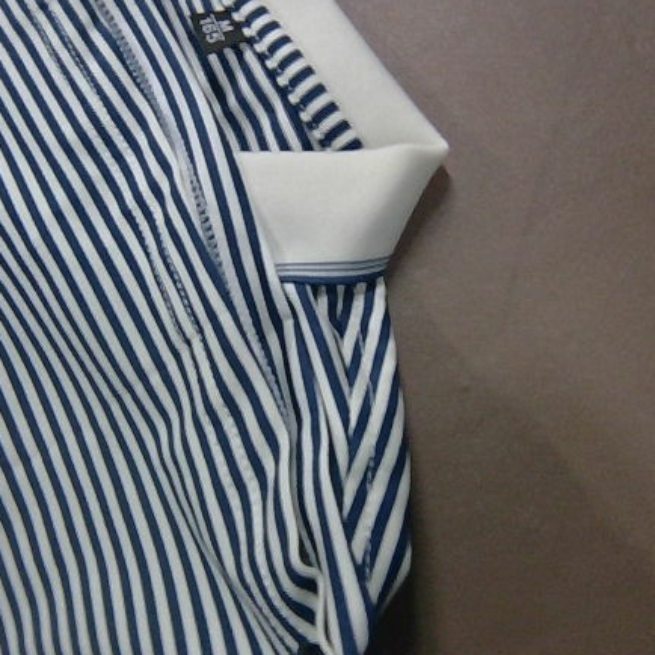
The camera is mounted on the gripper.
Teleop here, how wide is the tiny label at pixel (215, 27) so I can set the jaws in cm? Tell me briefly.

The tiny label at pixel (215, 27): about 1.2 centimetres.

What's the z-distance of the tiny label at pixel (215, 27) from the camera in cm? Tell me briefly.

Approximately 22.0 centimetres.

